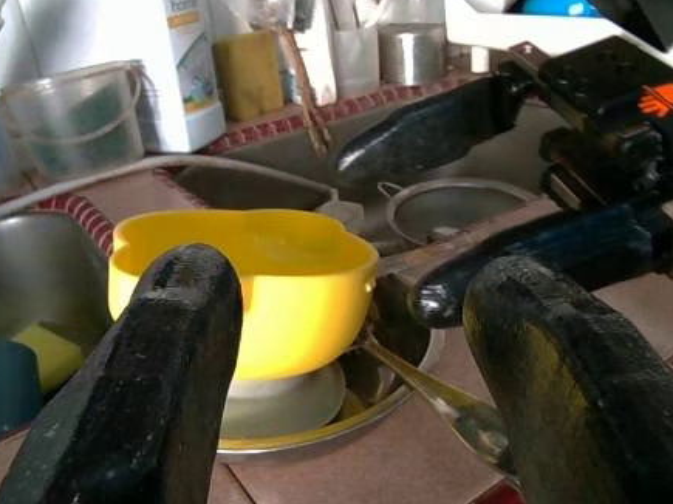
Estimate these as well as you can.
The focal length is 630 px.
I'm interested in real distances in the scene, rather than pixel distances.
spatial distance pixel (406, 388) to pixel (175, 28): 17.2 inches
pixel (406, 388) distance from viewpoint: 9.4 inches
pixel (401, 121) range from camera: 9.1 inches
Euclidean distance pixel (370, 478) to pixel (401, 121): 5.2 inches
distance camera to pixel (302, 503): 8.8 inches
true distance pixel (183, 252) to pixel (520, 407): 2.2 inches
